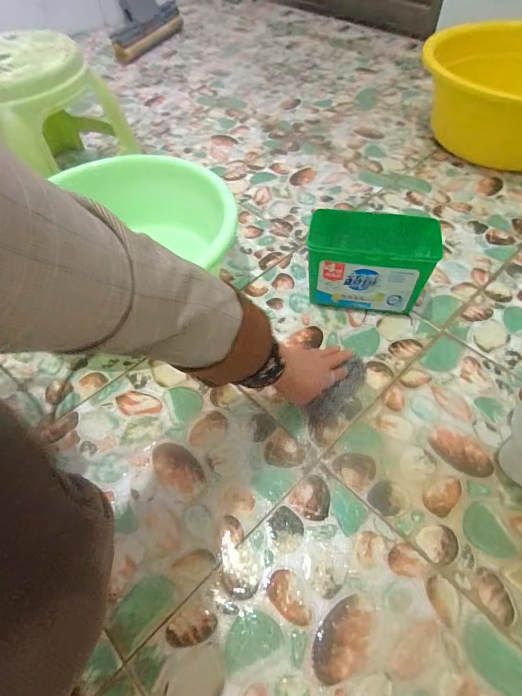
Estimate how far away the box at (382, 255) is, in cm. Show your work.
Edge pixels: (307, 256), (442, 256)
True size ~ 21.1 cm
Size in pixels = 442 - 307 = 135 px
Focal length ~ 390 px
Distance from the camera = focal length * true size / size in pixels = 390 * 21.1 / 135 = 61.0 cm
